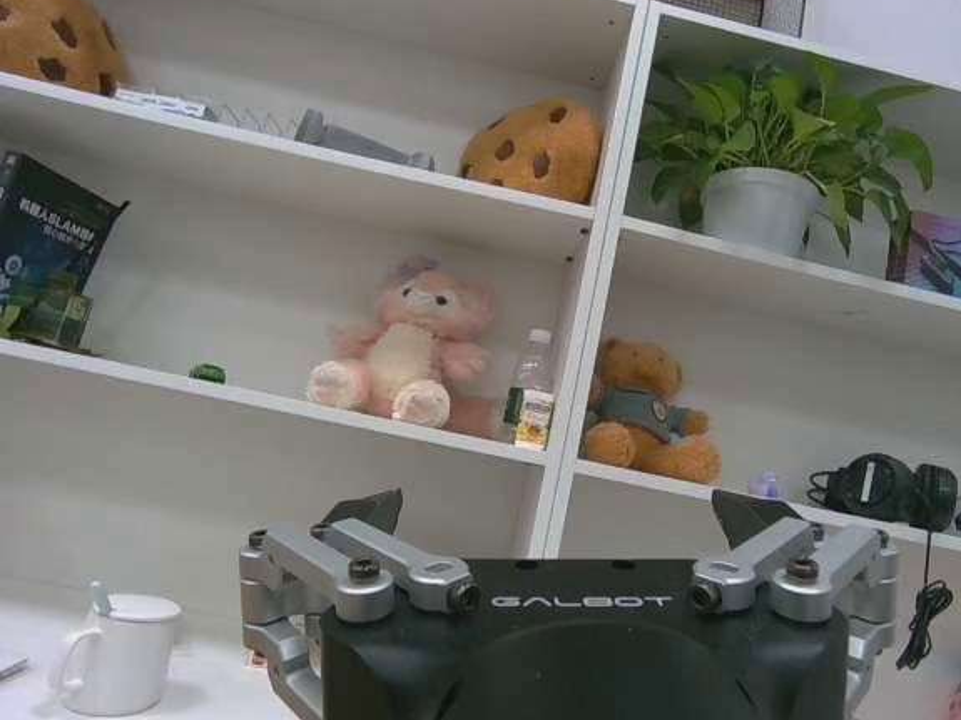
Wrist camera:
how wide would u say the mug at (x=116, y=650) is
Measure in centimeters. Around 10.0 cm, I'd say.
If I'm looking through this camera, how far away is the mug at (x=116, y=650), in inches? The mug at (x=116, y=650) sits about 25.5 in away.
